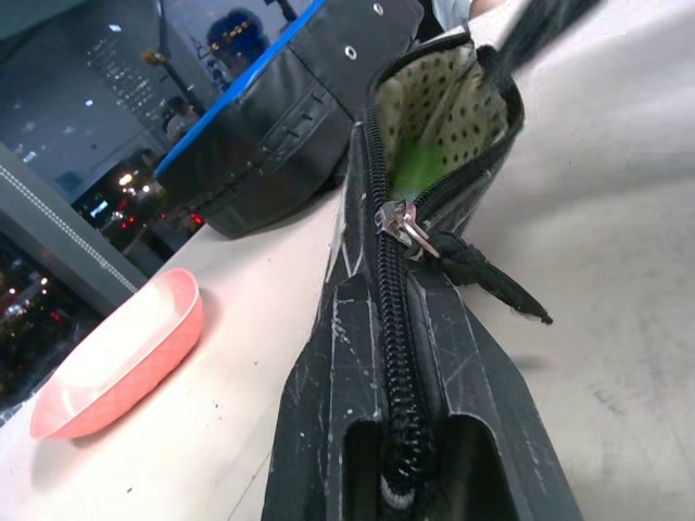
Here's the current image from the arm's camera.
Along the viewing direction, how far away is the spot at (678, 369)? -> ~121 millimeters.
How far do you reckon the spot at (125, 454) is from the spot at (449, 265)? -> ~262 millimeters.
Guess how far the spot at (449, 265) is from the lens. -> ~84 millimeters.
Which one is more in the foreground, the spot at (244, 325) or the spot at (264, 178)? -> The spot at (244, 325).
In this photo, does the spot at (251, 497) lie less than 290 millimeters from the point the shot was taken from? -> Yes.
